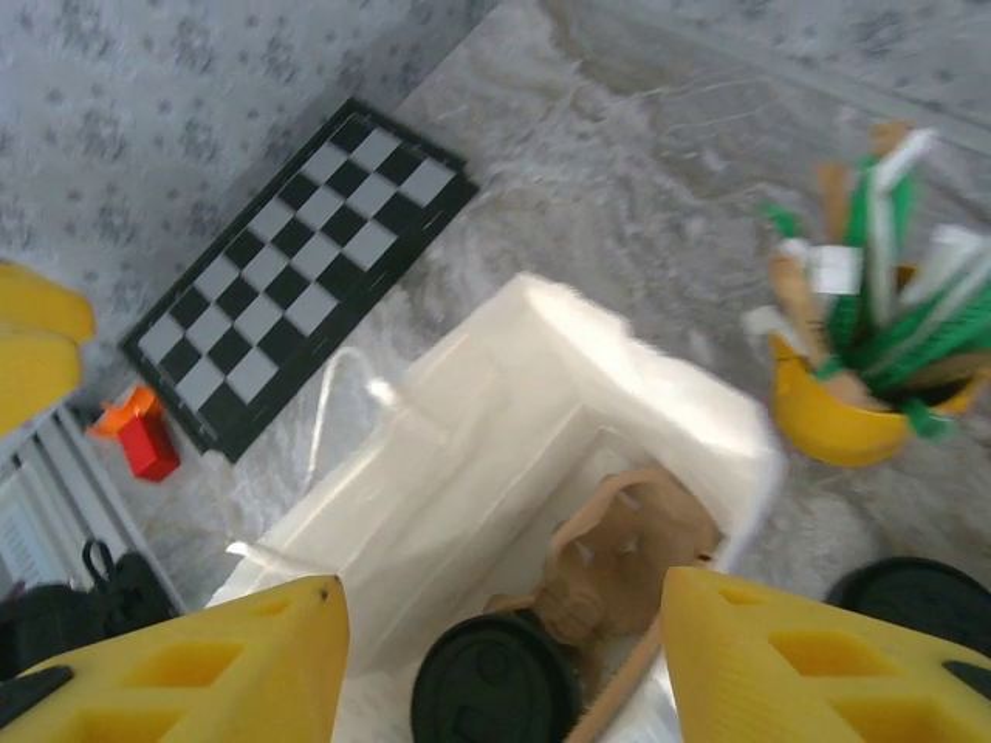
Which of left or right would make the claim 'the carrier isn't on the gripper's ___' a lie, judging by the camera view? right
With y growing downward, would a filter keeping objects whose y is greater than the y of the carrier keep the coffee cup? yes
